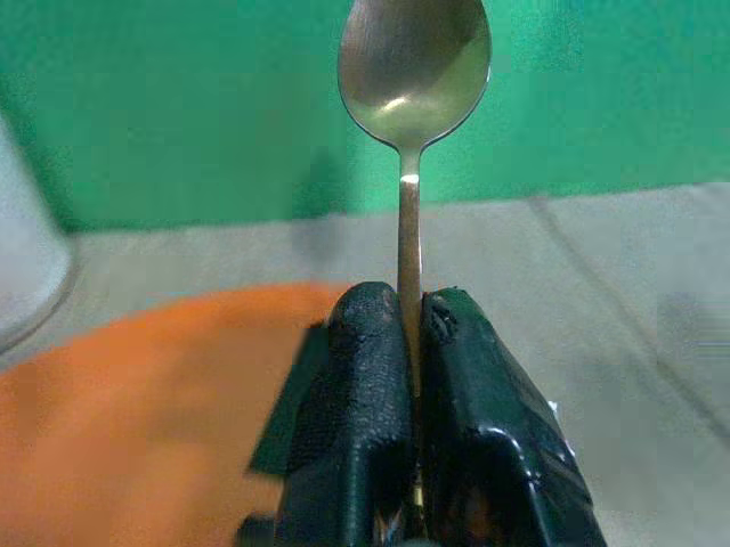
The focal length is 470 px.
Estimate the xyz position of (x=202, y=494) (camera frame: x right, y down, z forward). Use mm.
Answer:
(-67, 88, 187)

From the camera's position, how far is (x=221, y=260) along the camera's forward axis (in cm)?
29.2

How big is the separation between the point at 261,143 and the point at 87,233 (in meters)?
0.127

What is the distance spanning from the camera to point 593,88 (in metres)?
0.312

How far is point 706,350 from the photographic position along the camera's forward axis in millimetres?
270

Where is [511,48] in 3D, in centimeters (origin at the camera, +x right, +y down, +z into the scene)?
(8.7, -13.9, 28.0)

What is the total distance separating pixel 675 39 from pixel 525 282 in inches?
7.38

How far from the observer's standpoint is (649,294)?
0.301 metres

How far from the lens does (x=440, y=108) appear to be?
124mm

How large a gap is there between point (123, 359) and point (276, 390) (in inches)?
3.01

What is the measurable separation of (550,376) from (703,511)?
8.2cm

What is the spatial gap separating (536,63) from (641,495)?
24.7 centimetres

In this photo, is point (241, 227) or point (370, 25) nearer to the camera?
point (370, 25)

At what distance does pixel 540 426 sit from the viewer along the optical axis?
0.207ft

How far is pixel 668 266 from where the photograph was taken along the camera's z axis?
1.059 ft

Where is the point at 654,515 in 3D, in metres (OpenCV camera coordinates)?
(0.122, 0.102, 0.198)

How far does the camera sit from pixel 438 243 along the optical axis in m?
0.319

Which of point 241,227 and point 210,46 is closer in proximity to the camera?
point 210,46

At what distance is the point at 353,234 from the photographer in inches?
12.59

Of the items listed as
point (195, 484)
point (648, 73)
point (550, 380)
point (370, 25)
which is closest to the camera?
point (370, 25)

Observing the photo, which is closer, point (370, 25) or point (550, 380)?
point (370, 25)

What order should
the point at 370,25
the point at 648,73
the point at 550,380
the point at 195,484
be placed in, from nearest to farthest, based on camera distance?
the point at 370,25, the point at 195,484, the point at 550,380, the point at 648,73

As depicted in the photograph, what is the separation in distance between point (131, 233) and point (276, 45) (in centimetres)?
15.3
